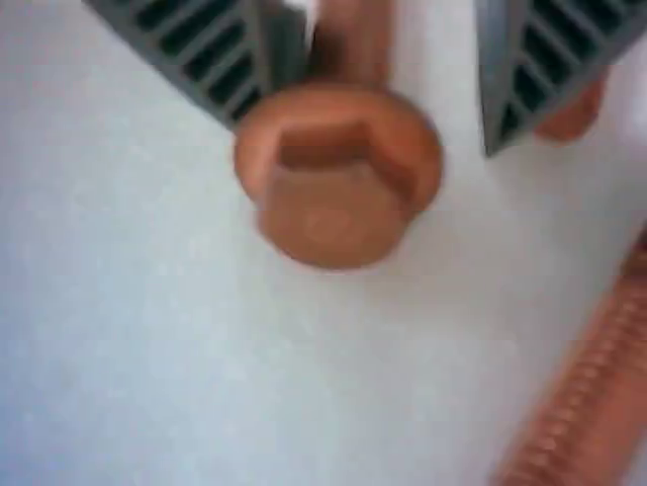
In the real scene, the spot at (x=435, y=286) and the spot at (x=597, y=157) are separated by 5 cm, point to point.
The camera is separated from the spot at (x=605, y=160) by 10 cm.
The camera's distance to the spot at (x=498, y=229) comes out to 11 cm.
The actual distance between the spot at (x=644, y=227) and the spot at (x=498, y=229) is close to 3 cm.
